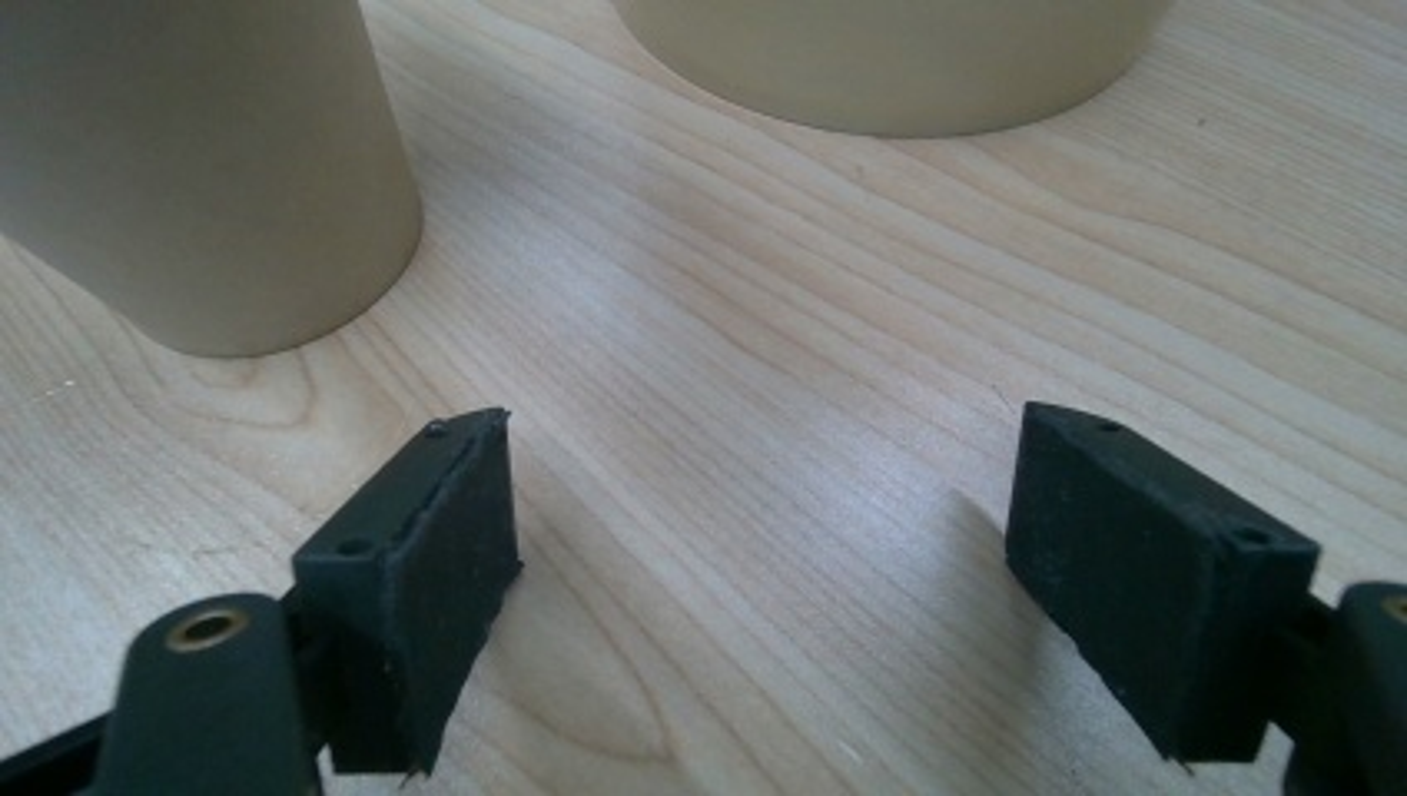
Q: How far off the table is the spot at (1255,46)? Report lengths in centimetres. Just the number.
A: 0.0
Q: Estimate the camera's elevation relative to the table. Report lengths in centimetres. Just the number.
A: 10.1
